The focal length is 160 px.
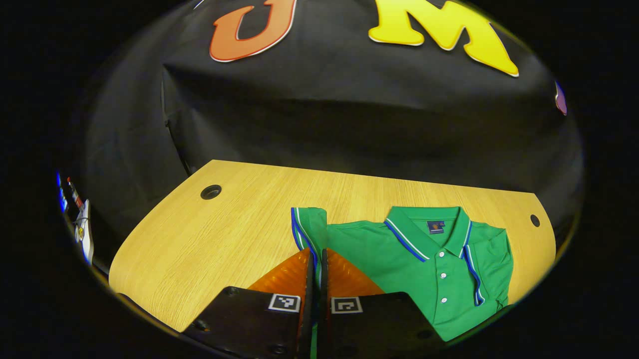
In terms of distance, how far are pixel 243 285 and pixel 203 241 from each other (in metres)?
0.12

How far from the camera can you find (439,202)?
260 mm

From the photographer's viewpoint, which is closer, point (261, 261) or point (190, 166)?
point (261, 261)

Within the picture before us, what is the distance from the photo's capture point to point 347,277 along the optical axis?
0.273 feet

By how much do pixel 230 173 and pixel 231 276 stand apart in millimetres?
318

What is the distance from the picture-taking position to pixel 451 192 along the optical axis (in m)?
0.28

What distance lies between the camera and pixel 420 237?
0.18 metres

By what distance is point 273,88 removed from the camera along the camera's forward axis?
288 millimetres

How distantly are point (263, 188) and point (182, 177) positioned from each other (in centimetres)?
54.5

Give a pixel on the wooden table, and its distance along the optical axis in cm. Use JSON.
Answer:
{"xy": [209, 235], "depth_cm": 22.4}

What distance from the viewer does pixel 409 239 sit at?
0.18 metres

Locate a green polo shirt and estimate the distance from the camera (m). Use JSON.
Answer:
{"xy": [424, 259], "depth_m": 0.153}

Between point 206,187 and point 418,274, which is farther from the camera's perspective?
point 206,187

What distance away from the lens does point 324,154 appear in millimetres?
387

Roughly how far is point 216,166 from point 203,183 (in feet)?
0.31

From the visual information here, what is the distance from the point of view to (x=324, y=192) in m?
0.32

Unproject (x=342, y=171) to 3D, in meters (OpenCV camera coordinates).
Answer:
(0.064, -0.032, 0.407)

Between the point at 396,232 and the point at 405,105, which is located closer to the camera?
the point at 396,232

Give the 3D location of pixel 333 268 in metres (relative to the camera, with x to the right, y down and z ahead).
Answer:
(0.011, 0.069, 0.098)
